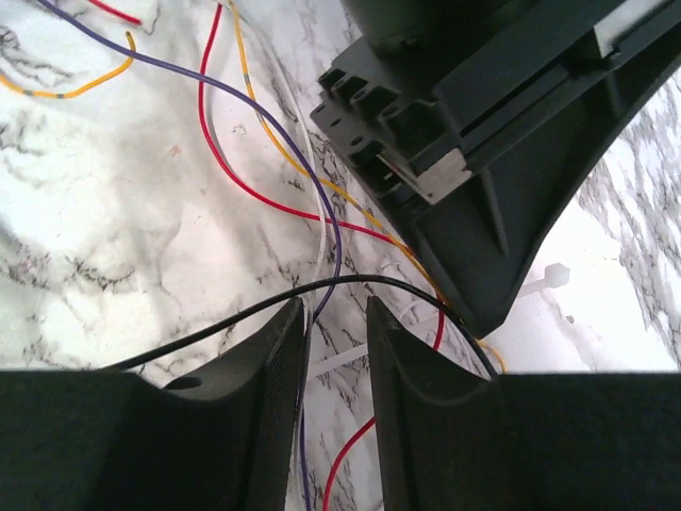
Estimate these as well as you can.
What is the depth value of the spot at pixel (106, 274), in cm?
14.6
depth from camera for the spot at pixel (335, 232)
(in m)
0.183
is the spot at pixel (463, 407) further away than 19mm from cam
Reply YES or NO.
YES
